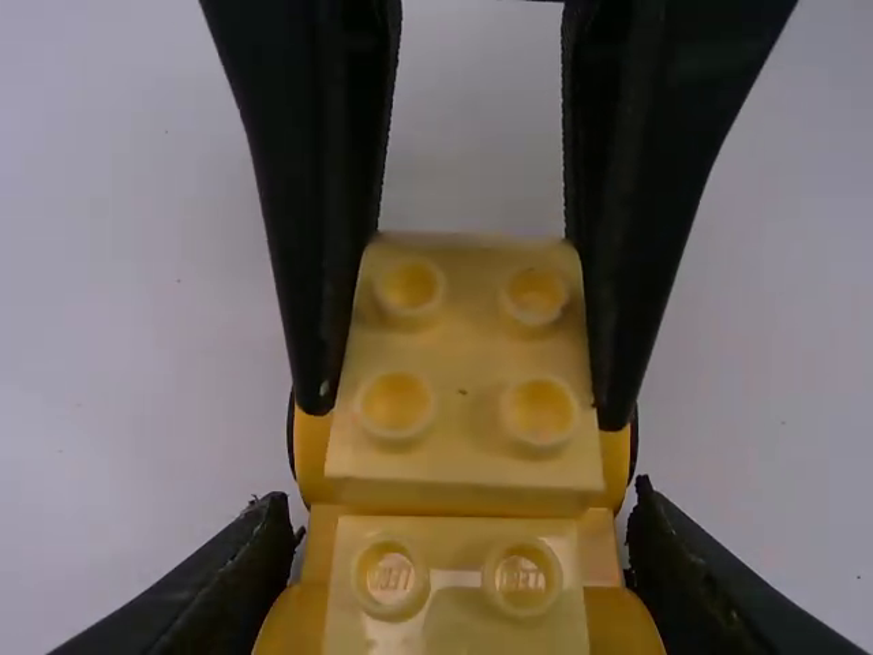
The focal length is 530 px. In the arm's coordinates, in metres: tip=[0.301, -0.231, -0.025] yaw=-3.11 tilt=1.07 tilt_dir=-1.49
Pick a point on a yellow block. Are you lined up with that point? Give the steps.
Yellow block: at (468, 363)
Where the gripper would land, going straight down: (450, 525)
Error right in the picture ≈ 0.006 m
Error up in the picture ≈ 0.011 m
Picture right, in the arm's axes = (cos(yaw), sin(yaw)) = (cos(-3.11), sin(-3.11)) = (-1.000, -0.032)
Picture up, in the arm's axes = (-sin(yaw), cos(yaw)) = (0.032, -1.000)
Move = error right × picture right + error up × picture up = 0.006 × (-1.000, -0.032) + 0.011 × (0.032, -1.000) = (-0.006, -0.011) m
Goal = tip + move = (0.301, -0.231) + (-0.006, -0.011) = (0.295, -0.242) m
Distance to move = √((-0.006)² + (-0.011)²) = 0.013 m
Lined up (within 0.02 m)? 0.013 < 0.02, so yes
